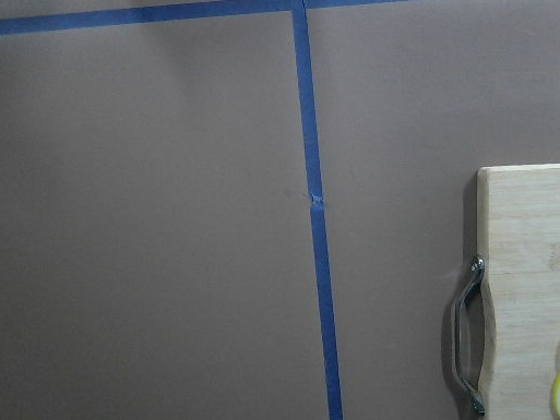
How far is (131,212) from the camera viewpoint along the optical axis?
0.363 meters

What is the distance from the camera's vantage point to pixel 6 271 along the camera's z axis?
368 millimetres

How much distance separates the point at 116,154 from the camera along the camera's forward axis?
0.358 m

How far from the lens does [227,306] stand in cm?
36.9

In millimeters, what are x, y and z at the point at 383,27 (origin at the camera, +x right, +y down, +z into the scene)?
(72, -126, 347)

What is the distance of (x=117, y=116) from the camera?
356 mm

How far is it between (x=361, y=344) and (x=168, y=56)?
0.246 m

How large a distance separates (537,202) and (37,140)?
0.348 metres

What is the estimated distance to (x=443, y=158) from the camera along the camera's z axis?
14.02 inches

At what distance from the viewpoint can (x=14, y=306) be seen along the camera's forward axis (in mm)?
371

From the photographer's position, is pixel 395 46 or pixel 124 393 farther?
pixel 124 393

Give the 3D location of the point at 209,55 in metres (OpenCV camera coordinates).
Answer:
(-0.049, -0.106, 0.350)

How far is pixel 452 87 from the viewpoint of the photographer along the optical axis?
1.151 ft

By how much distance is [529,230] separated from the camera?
34.6 cm

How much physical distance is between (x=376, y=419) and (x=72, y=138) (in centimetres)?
29.9

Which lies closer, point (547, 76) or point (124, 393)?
point (547, 76)

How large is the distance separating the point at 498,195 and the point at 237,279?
192 millimetres

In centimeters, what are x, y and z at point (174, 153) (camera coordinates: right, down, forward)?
(-7.4, -4.0, 35.8)

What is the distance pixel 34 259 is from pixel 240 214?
149mm

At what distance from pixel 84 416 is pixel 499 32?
40.5cm
